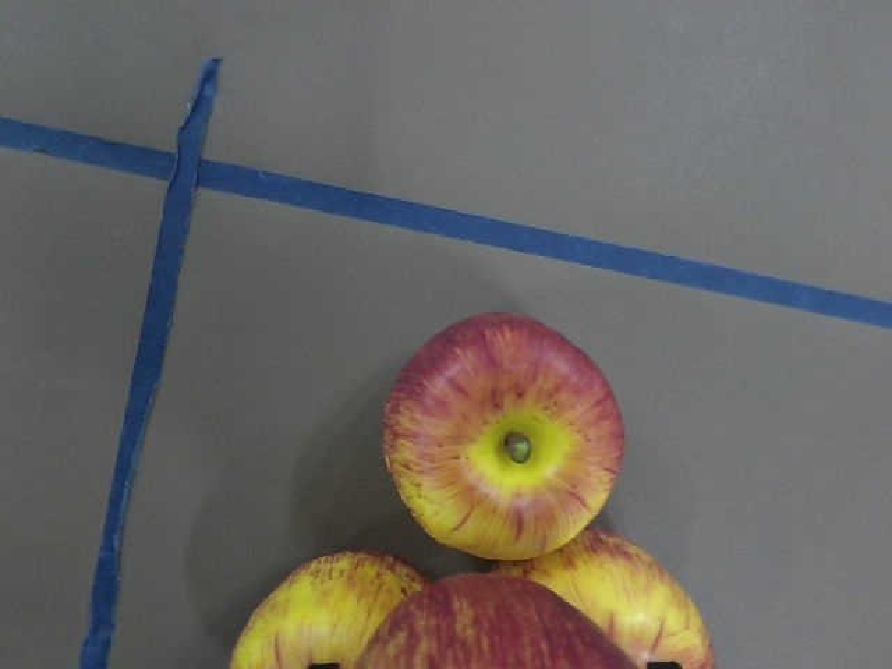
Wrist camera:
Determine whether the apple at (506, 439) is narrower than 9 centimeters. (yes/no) Yes
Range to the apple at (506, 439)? 16.7 centimeters
